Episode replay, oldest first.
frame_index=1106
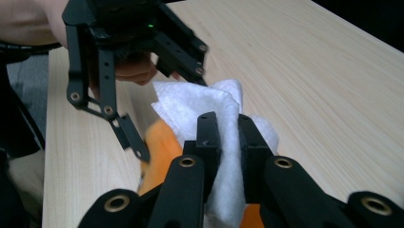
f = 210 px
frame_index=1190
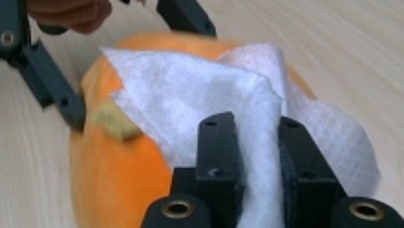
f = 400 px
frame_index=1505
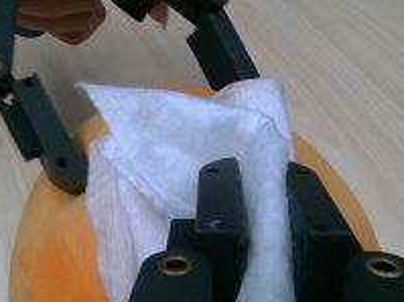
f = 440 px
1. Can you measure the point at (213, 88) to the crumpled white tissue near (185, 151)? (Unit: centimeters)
~8 centimetres
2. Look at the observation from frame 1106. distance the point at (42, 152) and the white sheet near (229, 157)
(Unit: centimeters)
~38 centimetres
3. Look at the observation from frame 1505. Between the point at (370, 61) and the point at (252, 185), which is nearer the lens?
The point at (252, 185)
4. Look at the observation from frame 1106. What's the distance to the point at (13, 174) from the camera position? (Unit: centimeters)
~30 centimetres
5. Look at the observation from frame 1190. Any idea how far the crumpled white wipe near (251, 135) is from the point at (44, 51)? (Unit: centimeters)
~11 centimetres
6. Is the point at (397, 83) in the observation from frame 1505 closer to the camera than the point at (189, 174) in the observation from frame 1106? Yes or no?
No
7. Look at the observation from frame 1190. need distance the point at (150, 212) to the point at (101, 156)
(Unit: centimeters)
~6 centimetres
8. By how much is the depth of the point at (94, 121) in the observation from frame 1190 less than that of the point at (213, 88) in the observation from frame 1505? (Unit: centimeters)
4 centimetres
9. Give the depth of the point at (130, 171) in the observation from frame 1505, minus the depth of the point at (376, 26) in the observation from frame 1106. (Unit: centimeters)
-114 centimetres
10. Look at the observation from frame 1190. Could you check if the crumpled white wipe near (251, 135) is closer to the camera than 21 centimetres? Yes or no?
Yes
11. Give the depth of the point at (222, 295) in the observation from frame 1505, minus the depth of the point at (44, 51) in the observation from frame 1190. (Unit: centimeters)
-8 centimetres
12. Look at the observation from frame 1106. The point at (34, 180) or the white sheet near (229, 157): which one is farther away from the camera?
The point at (34, 180)
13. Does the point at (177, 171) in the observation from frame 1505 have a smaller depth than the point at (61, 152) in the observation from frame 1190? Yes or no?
Yes
